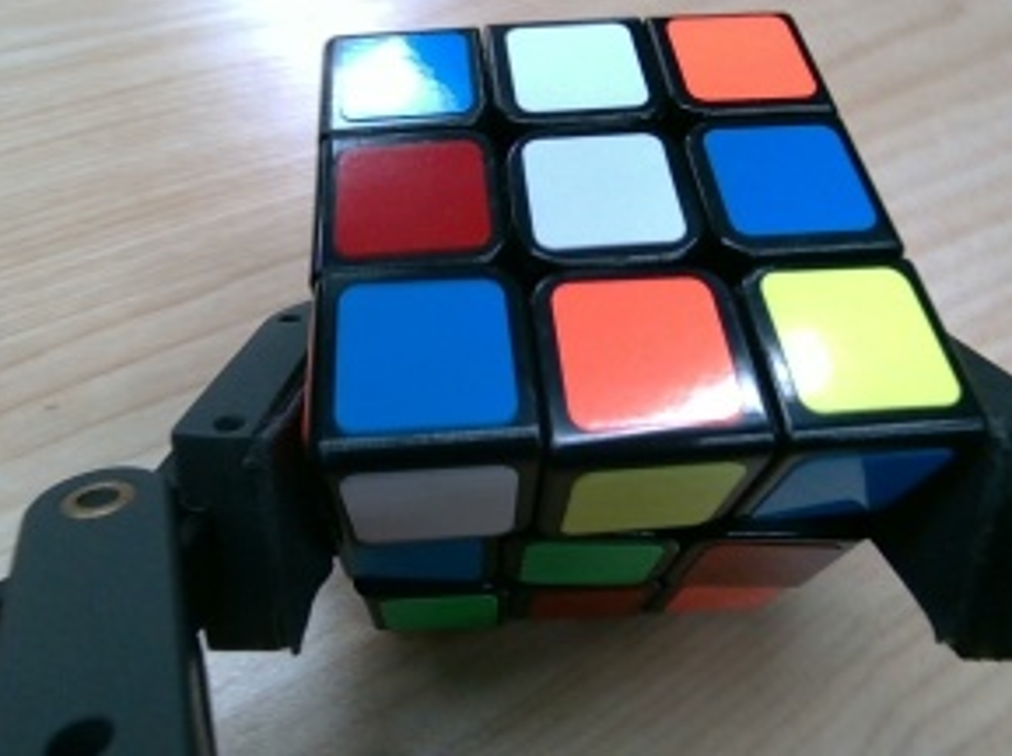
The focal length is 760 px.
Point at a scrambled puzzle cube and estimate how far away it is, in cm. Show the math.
Pixel: (639, 386)
Endpoints: (314, 337), (925, 297)
Span in the image = √((925 − 314)² + (337 − 297)²) = 612 px
Real span ≈ 5.3 cm
Distance = focal length × real span ÷ span in the image = 760 × 5.3 ÷ 612 = 6.6 cm
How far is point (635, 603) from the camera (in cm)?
9.9
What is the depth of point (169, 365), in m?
0.129
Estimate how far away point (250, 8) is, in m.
0.181
